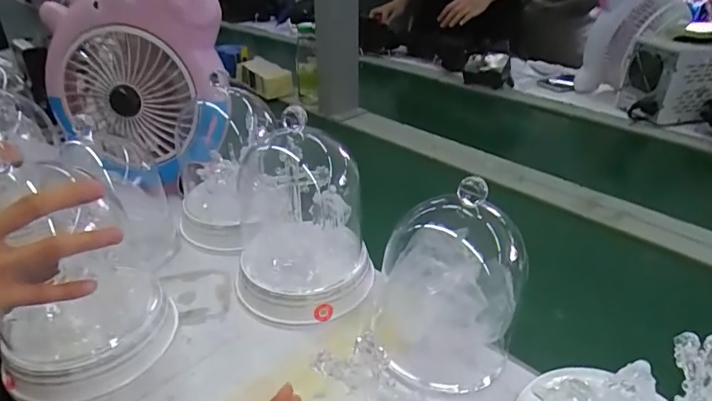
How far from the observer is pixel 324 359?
31.3 centimetres

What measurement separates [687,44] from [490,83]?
0.367 metres

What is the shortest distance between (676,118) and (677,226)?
39.0cm

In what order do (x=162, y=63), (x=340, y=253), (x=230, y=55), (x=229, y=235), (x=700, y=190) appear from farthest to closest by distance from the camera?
(x=230, y=55) > (x=700, y=190) > (x=162, y=63) > (x=229, y=235) > (x=340, y=253)

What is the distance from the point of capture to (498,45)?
1176 millimetres

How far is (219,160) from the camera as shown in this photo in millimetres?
604

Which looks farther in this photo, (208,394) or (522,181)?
(522,181)

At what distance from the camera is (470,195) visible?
1.281 ft

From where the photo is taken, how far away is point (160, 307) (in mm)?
477

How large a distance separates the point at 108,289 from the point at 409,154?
0.539 m

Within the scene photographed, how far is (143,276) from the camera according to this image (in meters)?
0.524

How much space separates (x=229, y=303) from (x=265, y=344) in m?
0.089

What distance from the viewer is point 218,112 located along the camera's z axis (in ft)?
1.990

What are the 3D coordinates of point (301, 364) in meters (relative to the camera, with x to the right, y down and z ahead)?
(-0.049, 0.148, 0.439)

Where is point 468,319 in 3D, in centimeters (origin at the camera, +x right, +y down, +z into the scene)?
(10.0, 10.6, 43.4)

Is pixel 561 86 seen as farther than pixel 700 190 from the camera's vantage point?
Yes

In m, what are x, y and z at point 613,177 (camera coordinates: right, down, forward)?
(0.578, -0.052, 1.097)

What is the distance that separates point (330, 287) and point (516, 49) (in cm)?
115.9

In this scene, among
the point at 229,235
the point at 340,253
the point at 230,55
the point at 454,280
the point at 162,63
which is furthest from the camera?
the point at 230,55

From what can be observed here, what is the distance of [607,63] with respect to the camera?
3.632ft

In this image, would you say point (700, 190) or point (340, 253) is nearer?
point (340, 253)

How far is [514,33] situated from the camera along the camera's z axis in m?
1.415

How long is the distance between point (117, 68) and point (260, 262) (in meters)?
0.381
